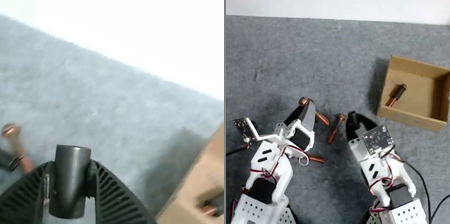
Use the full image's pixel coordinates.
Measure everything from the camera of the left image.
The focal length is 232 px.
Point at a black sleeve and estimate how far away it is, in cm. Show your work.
Location: (67, 183)
Edges: (66, 218), (75, 146)
Apparent size = sqrt((75 - 66)^2 + (218 - 146)^2) = 73 px
True size: about 3.7 cm
Distance = focal length * true size / apparent size = 232 * 3.7 / 73 = 11.8 cm
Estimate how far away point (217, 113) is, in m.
0.372
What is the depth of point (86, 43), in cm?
46.9
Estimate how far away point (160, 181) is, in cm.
25.0
